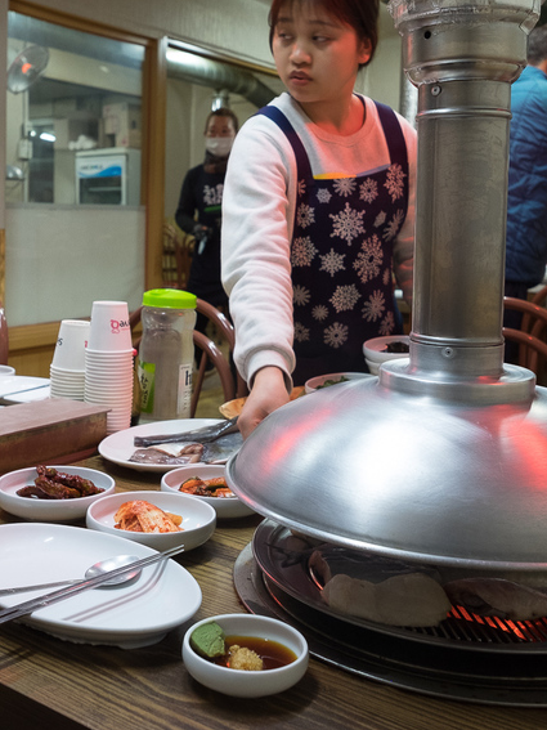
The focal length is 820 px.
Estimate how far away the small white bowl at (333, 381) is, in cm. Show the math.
Endpoints: (304, 390), (368, 373)
Physical size ≈ 12.0 cm
Size in pixels = √((368 - 304)² + (390 - 373)²) = 66 px
Depth = focal length · physical size / size in pixels = 820 · 12.0 / 66 = 149.1 cm
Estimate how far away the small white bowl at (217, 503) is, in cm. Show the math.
Endpoints: (166, 472), (254, 514)
Physical size ≈ 13.8 cm
Size in pixels = √((254 - 166)² + (514 - 472)²) = 98 px
Depth = focal length · physical size / size in pixels = 820 · 13.8 / 98 = 115.5 cm
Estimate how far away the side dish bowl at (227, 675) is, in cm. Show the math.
Endpoints: (182, 656), (308, 656)
Physical size ≈ 10.1 cm
Size in pixels = 308 - 182 = 126 px
Depth = focal length · physical size / size in pixels = 820 · 10.1 / 126 = 65.7 cm
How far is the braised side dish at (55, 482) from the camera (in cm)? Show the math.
Endpoints: (26, 486), (100, 493)
Physical size ≈ 9.9 cm
Size in pixels = √((100 - 26)² + (493 - 486)²) = 74 px
Depth = focal length · physical size / size in pixels = 820 · 9.9 / 74 = 109.7 cm
